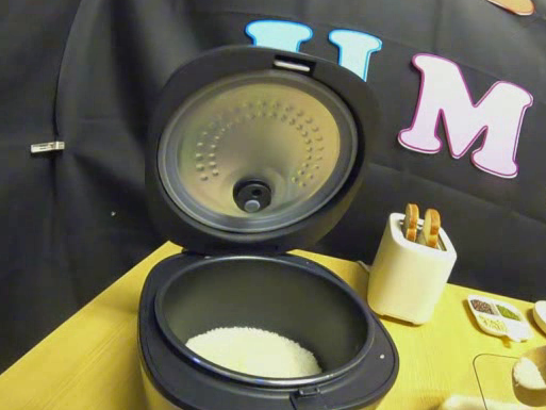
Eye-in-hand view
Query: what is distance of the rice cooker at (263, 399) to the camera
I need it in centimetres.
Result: roughly 19.6 cm
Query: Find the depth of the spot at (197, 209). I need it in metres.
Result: roughly 0.362 m
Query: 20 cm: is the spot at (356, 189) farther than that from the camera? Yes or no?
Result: yes
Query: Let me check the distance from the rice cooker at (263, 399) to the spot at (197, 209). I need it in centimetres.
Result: roughly 23.3 cm
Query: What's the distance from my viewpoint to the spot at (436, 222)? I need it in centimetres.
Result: roughly 56.2 cm
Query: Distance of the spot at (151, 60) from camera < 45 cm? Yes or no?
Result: no
